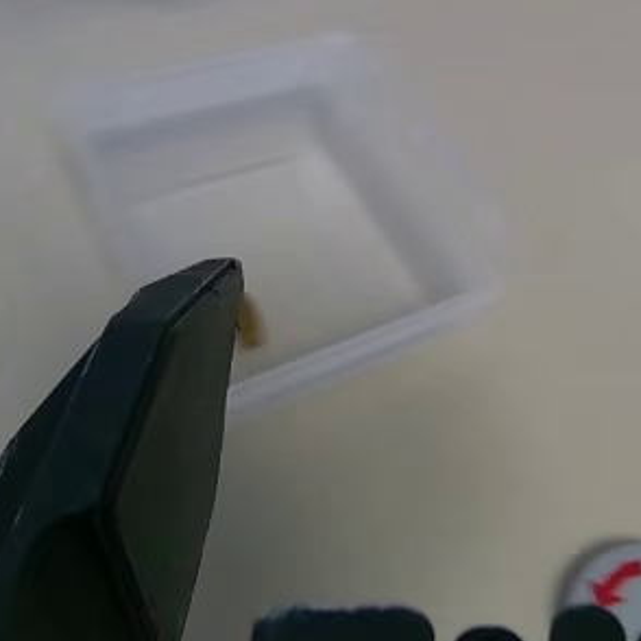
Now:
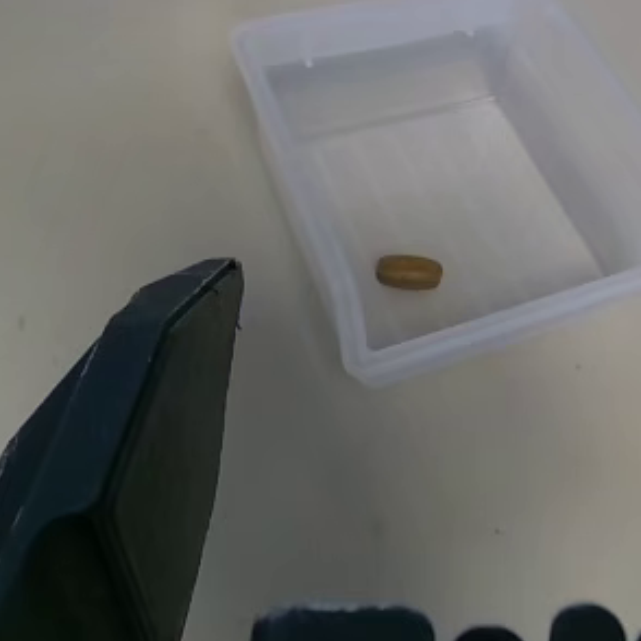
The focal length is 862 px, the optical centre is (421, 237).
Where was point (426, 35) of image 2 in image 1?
[251, 93]
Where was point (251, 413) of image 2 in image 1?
hidden
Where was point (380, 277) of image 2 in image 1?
hidden
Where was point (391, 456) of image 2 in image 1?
[238, 493]
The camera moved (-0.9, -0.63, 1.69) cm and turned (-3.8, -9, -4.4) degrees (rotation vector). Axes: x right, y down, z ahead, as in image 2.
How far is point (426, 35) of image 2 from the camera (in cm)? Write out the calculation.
Same point in image 1: (251, 93)
Lens distortion: small
Without the rotation = (251, 93) rotated by (3.8, 9, 4.4) degrees = (401, 29)
Shift in x = 401 − 426 = -25 px
Pixels from centre = 401 − 421 = -20 px
Depth = (focal length × move right − pixels from centre × move ahead) / shift = (862 × (-0.9) − (-20) × 1.69) / (-25) = (-775.8 − (-33.8)) / (-25) = -742 / (-25) = 29.7 cm
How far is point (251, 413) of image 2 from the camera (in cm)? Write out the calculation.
Same point in image 1: hidden, so can't triangulate
Depth by eye ≈ 22.9 cm
